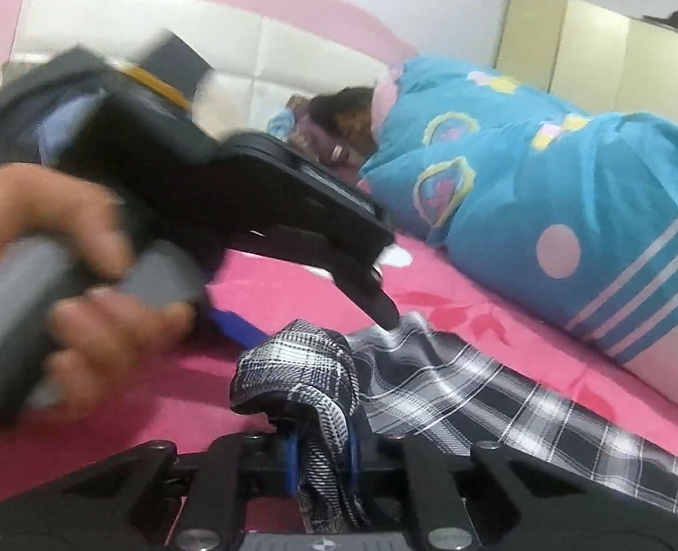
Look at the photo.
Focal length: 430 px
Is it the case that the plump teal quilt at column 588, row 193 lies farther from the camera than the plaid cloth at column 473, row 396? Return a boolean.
true
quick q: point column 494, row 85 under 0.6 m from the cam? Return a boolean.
false
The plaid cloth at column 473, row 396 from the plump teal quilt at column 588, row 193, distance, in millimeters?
Roughly 286 mm in a straight line.
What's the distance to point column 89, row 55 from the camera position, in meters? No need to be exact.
It's roughly 0.58 m from the lens.
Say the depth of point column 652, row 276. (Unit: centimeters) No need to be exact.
Looks like 34 cm.
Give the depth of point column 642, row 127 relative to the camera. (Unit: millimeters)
Maybe 379 mm.
